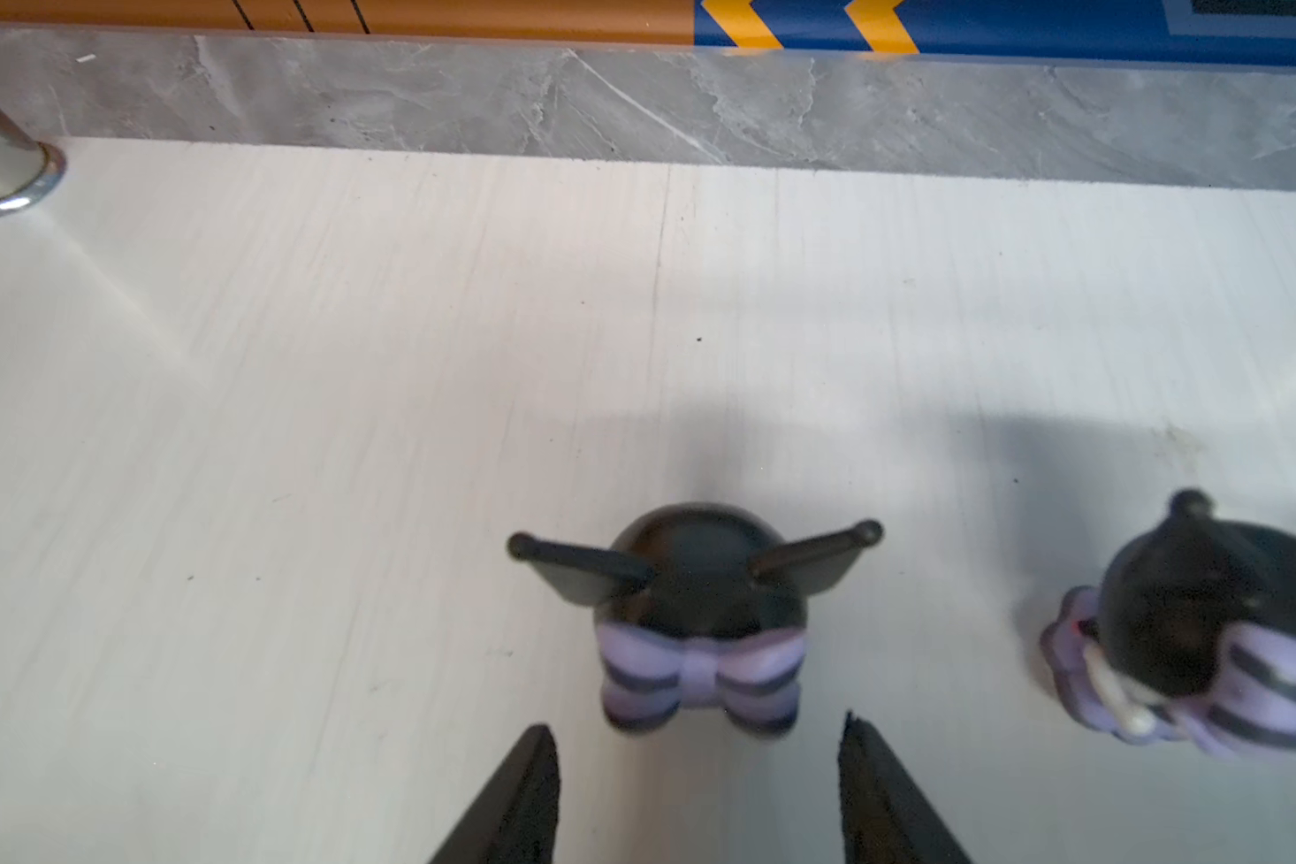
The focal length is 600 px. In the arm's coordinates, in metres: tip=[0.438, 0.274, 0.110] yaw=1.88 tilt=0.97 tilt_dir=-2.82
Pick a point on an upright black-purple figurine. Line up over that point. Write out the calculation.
Upright black-purple figurine: pixel (700, 617)
Where the gripper would land: (705, 761)
Error right in the picture ≈ 0.000 m
Error up in the picture ≈ 0.016 m
Picture right, in the arm's axes = (cos(yaw), sin(yaw)) = (cos(1.88), sin(1.88)) = (-0.304, 0.953)
Picture up, in the arm's axes = (-sin(yaw), cos(yaw)) = (-0.953, -0.304)
Move = error right × picture right + error up × picture up = 0.000 × (-0.304, 0.953) + 0.016 × (-0.953, -0.304) = (-0.015, -0.005) m
Target = tip + move = (0.438, 0.274) + (-0.015, -0.005) = (0.423, 0.269) m
Distance to move = √((-0.015)² + (-0.005)²) = 0.016 m
Lined up before moving (within 0.02 m)? 0.016 < 0.02, so yes
